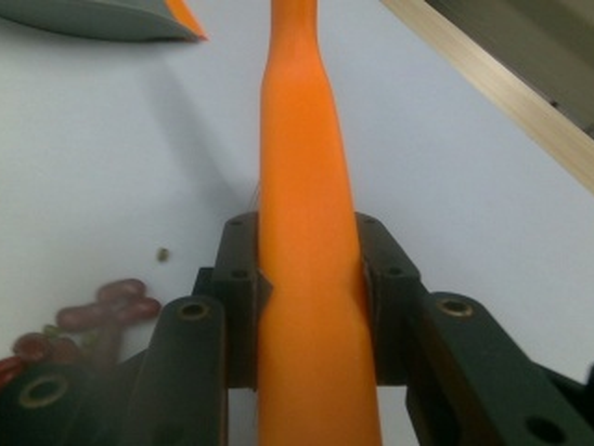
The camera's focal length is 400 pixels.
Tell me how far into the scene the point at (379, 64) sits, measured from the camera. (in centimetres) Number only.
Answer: 27.8
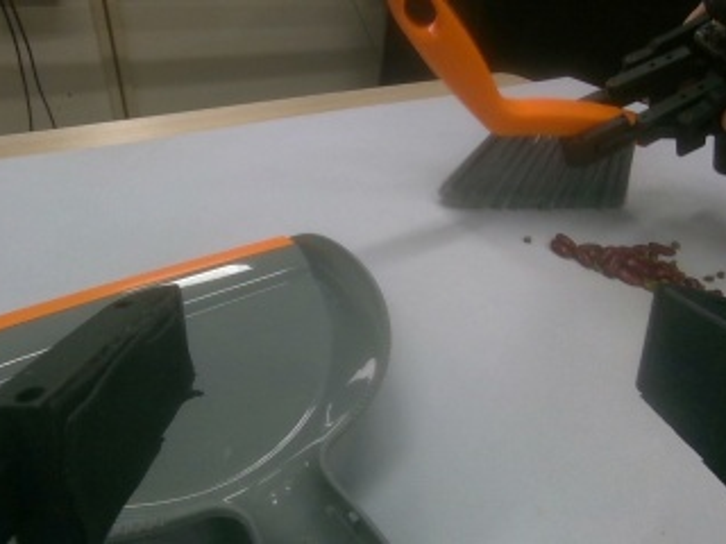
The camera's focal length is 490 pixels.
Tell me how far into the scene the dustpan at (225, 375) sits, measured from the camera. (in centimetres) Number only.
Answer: 20.6
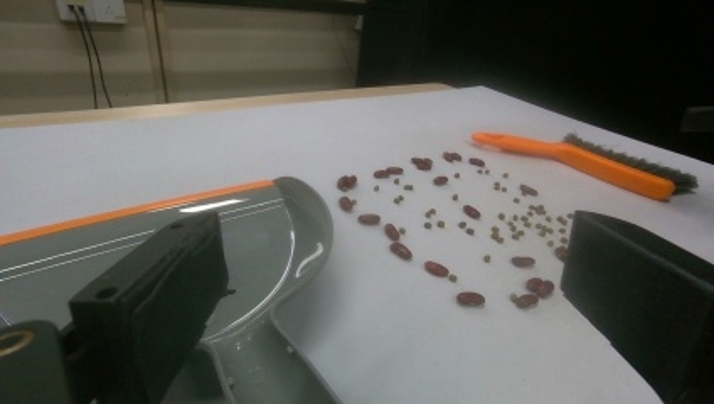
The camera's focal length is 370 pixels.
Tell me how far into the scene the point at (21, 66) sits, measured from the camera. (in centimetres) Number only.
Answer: 105.5
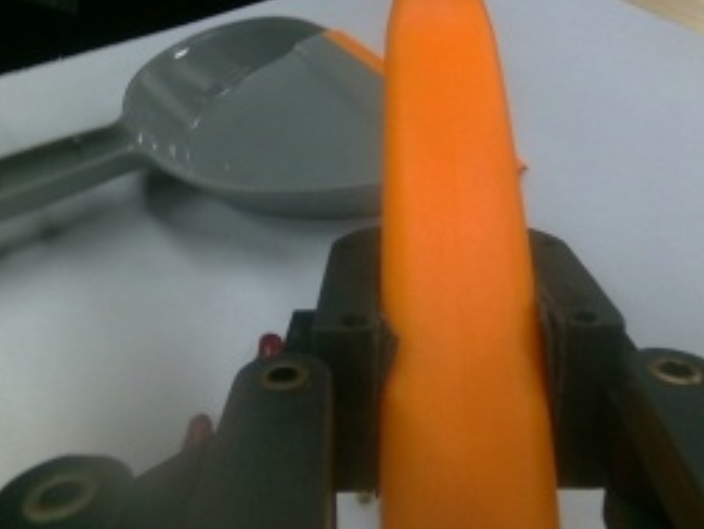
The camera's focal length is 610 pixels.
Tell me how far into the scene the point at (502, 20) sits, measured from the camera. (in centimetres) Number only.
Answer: 38.0
